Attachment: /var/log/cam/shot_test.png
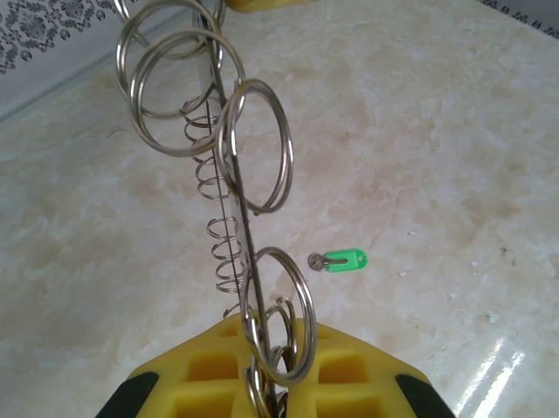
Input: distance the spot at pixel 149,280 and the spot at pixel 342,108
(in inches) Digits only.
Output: 13.2
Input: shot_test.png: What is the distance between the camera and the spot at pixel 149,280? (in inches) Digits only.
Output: 14.7
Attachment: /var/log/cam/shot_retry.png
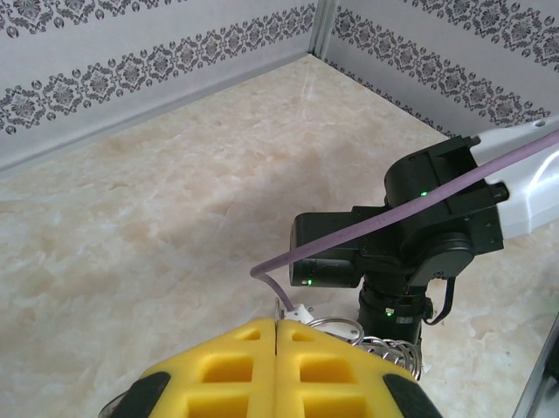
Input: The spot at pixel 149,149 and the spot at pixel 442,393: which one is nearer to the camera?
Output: spot at pixel 442,393
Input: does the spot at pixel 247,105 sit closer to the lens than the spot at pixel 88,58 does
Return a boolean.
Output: False
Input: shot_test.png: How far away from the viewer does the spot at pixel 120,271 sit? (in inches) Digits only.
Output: 14.9
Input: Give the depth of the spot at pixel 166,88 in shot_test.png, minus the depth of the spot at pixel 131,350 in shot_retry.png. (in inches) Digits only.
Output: 4.1
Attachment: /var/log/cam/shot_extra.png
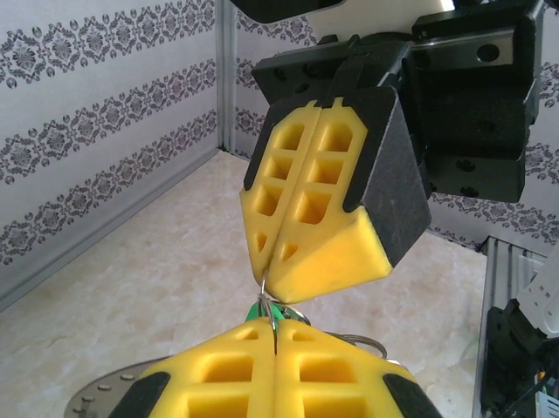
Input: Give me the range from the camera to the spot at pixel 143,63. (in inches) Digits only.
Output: 26.4
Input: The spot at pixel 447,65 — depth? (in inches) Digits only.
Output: 4.4
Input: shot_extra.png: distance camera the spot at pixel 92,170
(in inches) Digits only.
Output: 26.1
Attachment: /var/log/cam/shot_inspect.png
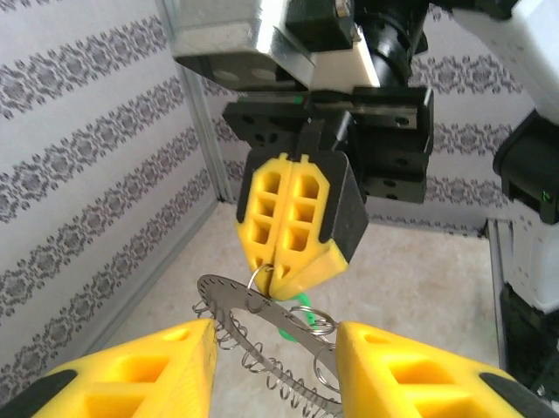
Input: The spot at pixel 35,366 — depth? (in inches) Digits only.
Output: 24.3
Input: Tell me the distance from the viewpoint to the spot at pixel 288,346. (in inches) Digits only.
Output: 24.9
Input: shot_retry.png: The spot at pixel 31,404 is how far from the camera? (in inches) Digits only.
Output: 13.7
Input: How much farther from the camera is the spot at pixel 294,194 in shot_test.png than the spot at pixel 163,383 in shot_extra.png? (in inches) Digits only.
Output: 14.1
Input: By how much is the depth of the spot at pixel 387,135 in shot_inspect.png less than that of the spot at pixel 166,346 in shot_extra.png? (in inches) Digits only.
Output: 14.5
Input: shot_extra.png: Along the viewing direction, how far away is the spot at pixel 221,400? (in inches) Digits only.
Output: 2.4
